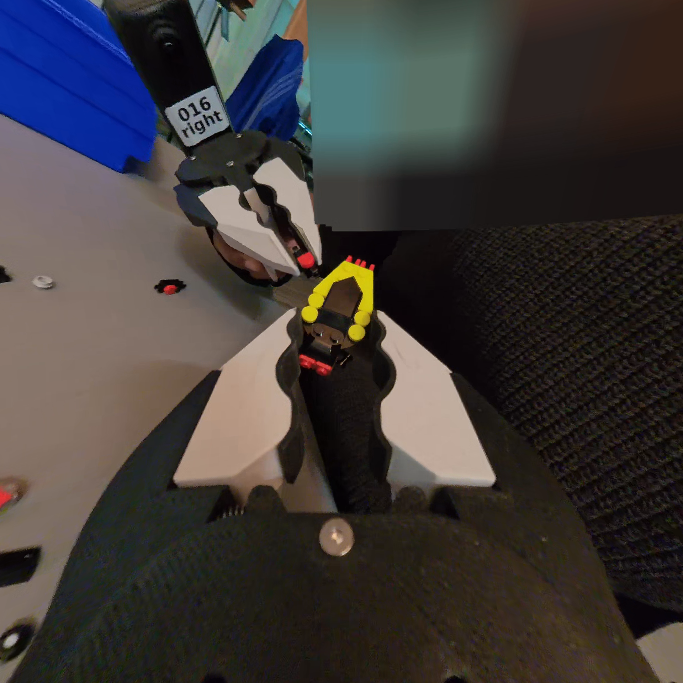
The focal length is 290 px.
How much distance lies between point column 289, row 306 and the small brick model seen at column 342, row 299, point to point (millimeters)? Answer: ~225 mm
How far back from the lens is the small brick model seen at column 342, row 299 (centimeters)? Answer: ~13.9 cm
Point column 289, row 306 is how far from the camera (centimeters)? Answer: ~35.3 cm
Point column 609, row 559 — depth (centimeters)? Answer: ~14.6 cm
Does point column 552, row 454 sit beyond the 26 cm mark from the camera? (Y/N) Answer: N
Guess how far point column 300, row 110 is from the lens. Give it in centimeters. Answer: ~481.1 cm
